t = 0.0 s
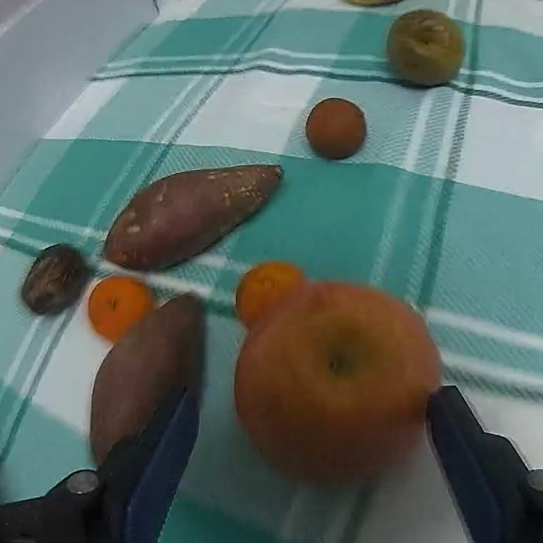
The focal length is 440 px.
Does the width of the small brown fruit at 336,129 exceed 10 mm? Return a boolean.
True
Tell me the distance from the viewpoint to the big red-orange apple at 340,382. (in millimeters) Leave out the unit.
111
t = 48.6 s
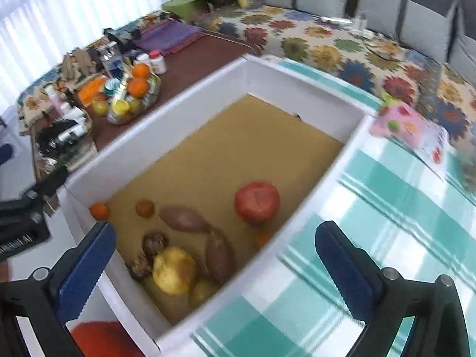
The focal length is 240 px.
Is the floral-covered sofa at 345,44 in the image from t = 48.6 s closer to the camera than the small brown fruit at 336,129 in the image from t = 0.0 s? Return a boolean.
False
